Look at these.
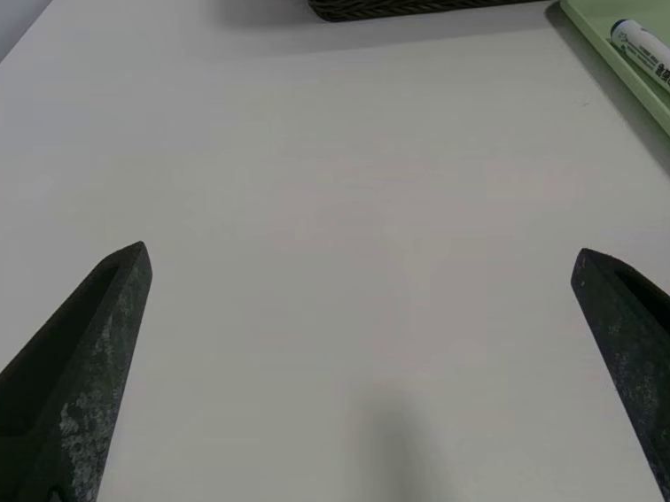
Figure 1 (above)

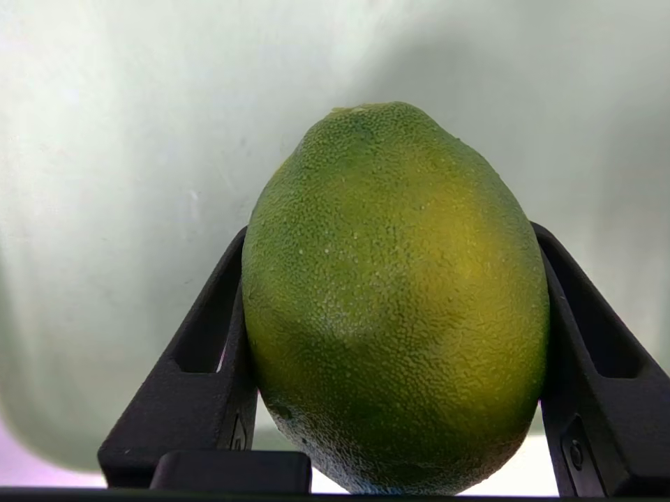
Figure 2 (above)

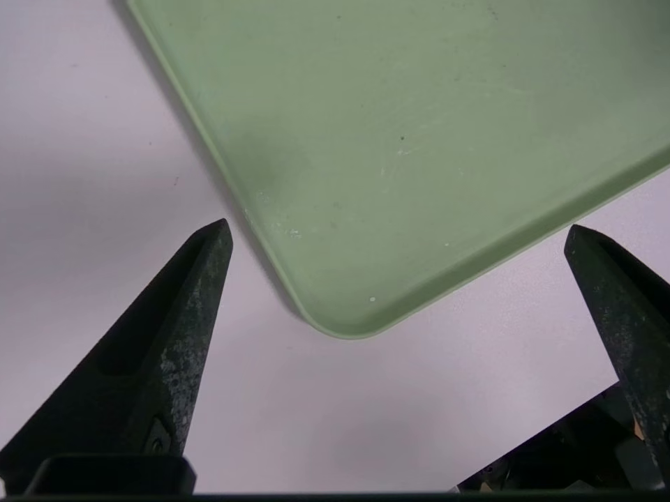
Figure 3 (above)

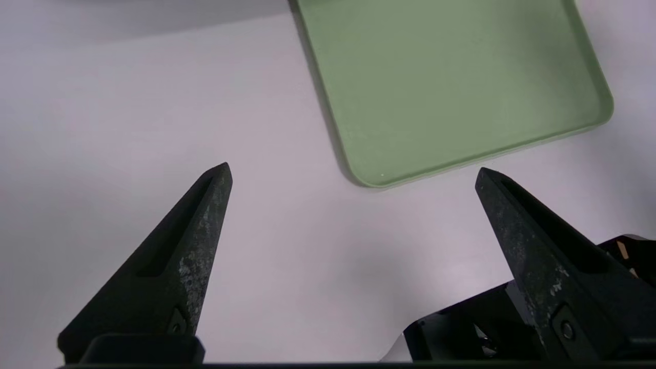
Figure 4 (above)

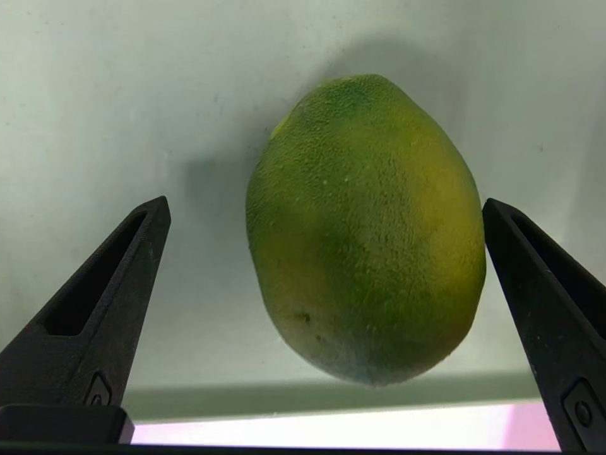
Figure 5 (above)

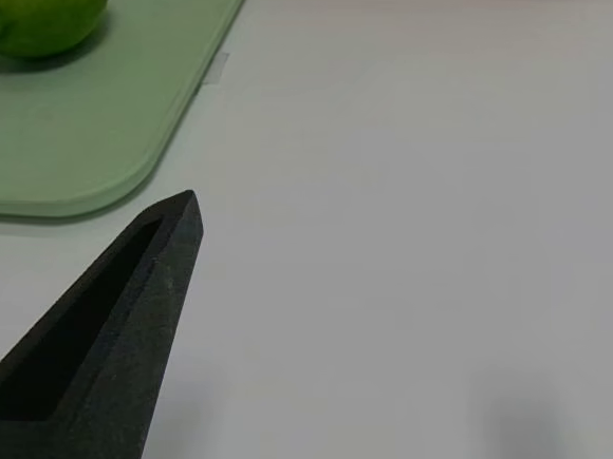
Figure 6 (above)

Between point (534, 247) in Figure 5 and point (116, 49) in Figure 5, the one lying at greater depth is point (116, 49) in Figure 5.
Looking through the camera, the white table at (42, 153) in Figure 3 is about twenty centimetres away.
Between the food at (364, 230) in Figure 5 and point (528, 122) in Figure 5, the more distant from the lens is point (528, 122) in Figure 5.
